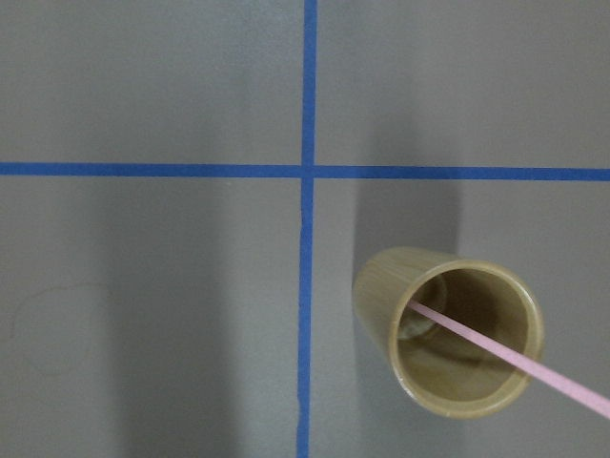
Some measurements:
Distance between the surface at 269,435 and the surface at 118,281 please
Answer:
~17.0 cm
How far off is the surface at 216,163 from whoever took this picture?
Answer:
~34.1 cm
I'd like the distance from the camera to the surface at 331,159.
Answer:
~34.4 cm
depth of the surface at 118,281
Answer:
~34.2 cm
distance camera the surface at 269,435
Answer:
~35.1 cm
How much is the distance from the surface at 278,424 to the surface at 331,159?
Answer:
~21.4 cm
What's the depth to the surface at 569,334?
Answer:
~35.7 cm
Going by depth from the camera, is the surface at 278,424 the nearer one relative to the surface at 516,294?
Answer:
Nope
